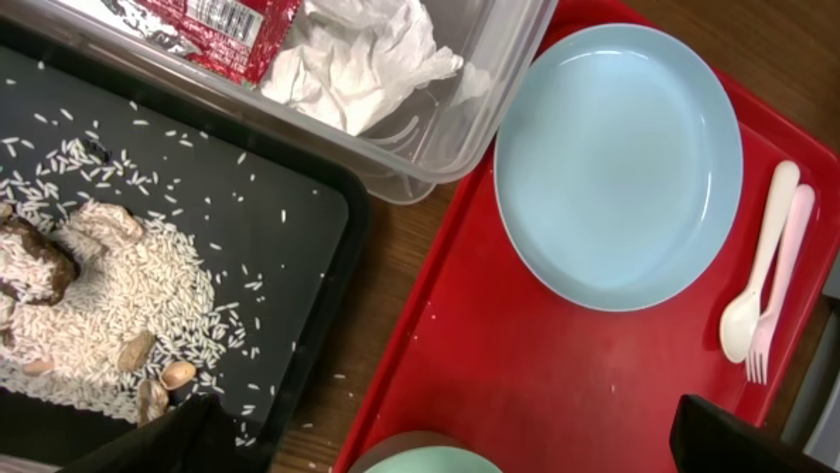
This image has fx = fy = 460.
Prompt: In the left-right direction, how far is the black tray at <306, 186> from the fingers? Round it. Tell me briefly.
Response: Probably 9 cm left.

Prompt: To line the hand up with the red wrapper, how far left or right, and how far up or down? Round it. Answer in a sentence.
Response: Slide 11 cm left and 7 cm up.

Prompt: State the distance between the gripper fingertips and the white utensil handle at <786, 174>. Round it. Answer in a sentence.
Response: I estimate 37 cm.

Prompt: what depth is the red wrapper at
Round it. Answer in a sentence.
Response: Its depth is about 22 cm.

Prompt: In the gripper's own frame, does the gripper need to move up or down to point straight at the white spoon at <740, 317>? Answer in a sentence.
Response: You'd move down.

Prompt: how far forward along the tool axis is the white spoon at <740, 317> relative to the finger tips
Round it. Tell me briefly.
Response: 22 cm ahead.

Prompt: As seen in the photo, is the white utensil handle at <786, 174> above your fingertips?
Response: Yes.

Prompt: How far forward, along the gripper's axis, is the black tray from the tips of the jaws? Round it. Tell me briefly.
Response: Approx. 19 cm.

